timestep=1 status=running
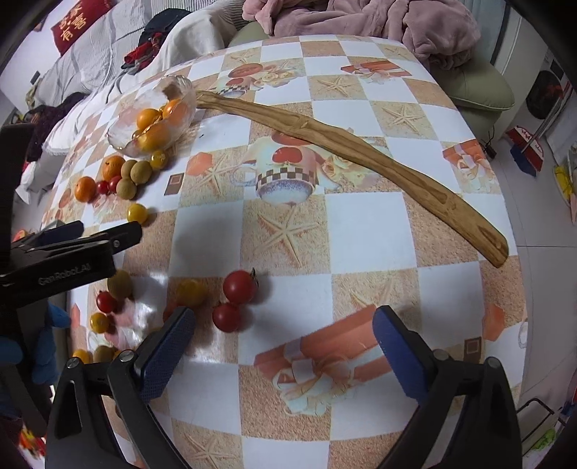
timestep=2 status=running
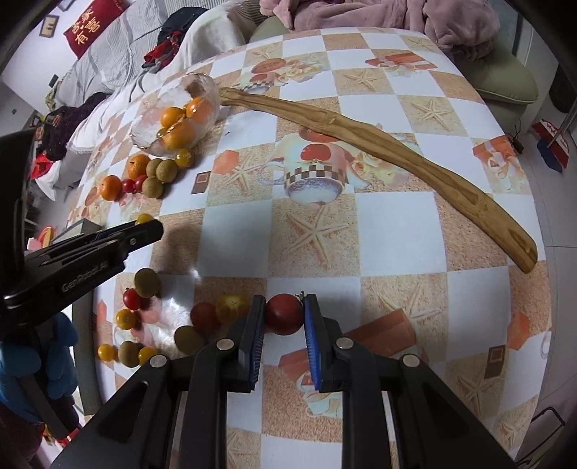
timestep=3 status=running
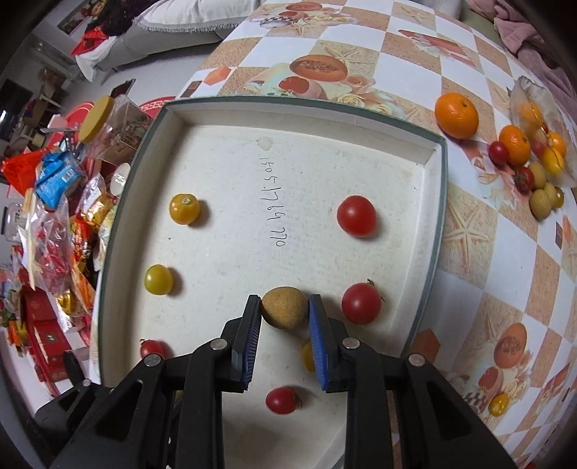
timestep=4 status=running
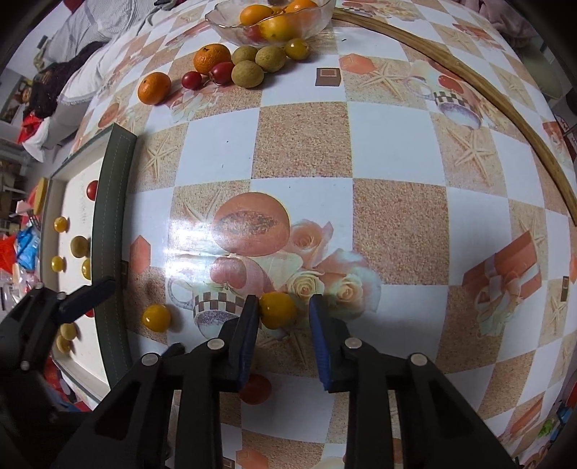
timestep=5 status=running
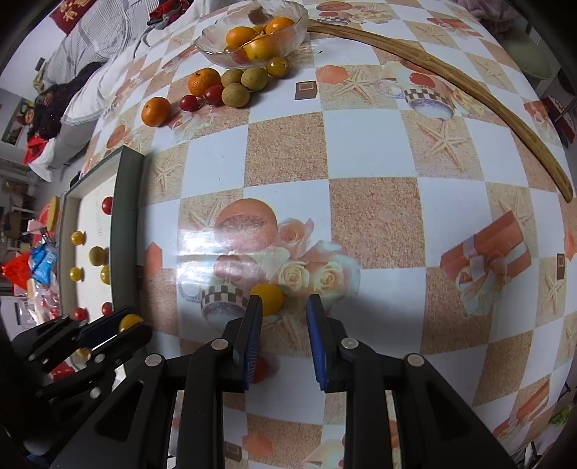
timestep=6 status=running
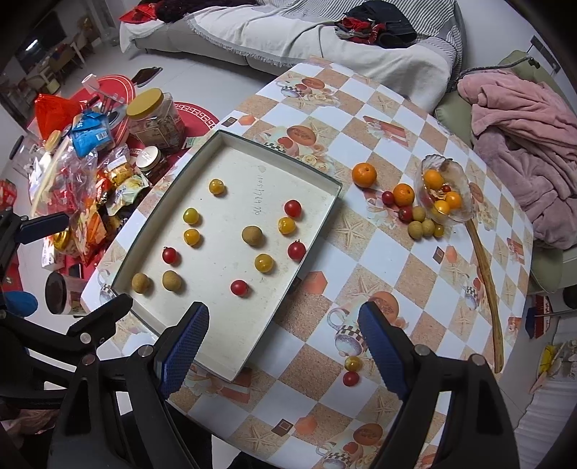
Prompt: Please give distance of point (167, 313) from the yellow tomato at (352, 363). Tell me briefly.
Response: Straight line: 0.251 m.

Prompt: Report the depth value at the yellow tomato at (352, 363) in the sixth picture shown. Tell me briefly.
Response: About 0.241 m.

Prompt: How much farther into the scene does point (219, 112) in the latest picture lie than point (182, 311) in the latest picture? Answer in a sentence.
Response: Depth difference is 0.794 m.

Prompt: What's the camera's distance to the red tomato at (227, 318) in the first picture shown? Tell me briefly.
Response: Around 0.136 m.

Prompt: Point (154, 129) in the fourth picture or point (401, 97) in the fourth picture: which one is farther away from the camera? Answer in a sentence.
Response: I think point (154, 129) in the fourth picture.

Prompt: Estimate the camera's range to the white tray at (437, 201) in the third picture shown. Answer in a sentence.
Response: I'd say 0.096 m.

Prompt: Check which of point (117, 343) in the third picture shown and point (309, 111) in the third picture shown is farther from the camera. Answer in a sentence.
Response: Point (117, 343) in the third picture shown is further away.

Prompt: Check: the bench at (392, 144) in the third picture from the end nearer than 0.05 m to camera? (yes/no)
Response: No

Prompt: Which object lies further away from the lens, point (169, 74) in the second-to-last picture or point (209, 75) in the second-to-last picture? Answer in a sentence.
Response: Point (169, 74) in the second-to-last picture, it's more distant.

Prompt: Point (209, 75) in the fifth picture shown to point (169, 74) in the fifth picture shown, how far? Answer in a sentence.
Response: That's roughly 0.143 m.

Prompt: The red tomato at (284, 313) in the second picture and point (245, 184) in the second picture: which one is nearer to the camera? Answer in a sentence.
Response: The red tomato at (284, 313) in the second picture is closest.

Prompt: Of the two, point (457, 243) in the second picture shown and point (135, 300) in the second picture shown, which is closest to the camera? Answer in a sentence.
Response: Point (457, 243) in the second picture shown is nearer.

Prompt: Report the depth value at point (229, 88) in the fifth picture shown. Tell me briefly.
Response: Around 0.160 m.

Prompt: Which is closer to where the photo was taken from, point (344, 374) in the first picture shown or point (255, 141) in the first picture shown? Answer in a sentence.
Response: I'd say point (344, 374) in the first picture shown.

